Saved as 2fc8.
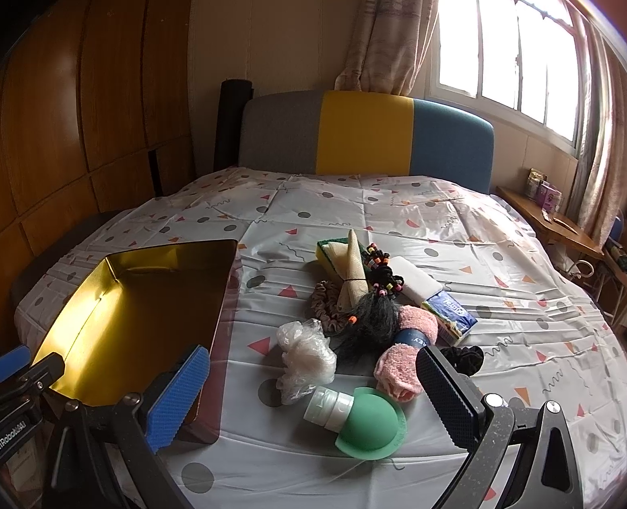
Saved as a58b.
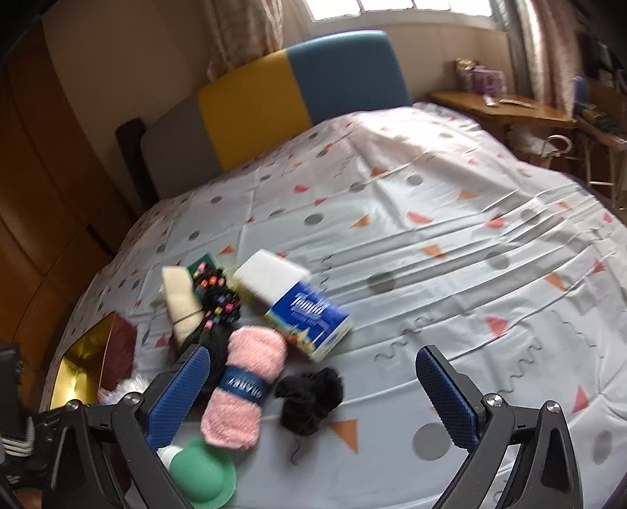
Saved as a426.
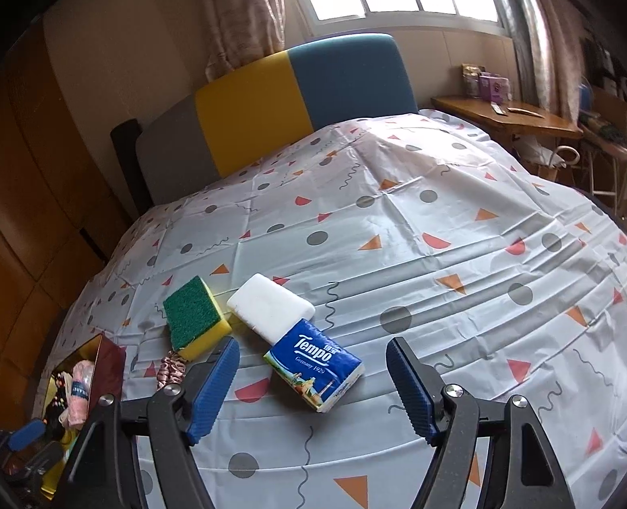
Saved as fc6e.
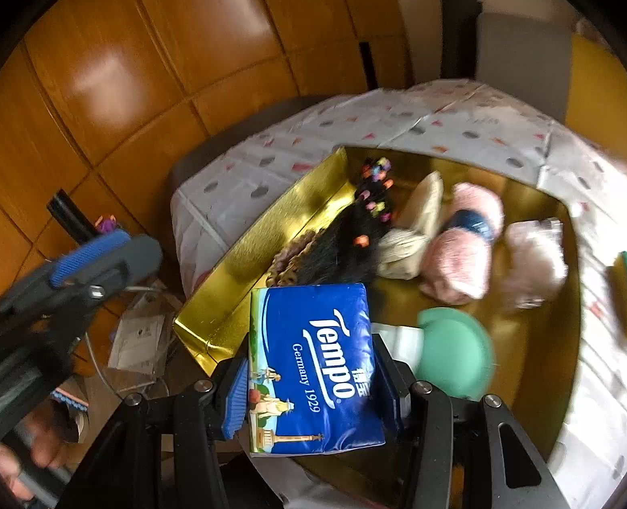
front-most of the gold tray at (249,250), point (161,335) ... gold tray at (249,250)
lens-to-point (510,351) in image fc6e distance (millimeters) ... 134
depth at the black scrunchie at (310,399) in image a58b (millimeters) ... 149
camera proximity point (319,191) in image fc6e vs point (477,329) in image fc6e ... point (477,329) in image fc6e
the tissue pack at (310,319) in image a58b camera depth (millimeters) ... 223
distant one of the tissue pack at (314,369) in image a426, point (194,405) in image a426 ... tissue pack at (314,369) in image a426
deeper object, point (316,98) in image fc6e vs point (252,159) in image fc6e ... point (316,98) in image fc6e
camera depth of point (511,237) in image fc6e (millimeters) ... 164
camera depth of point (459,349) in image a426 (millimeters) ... 175
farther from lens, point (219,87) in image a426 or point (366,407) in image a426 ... point (219,87) in image a426
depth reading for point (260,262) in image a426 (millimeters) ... 343
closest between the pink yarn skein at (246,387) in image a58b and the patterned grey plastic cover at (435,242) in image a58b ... pink yarn skein
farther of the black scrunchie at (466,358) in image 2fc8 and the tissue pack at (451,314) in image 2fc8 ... tissue pack
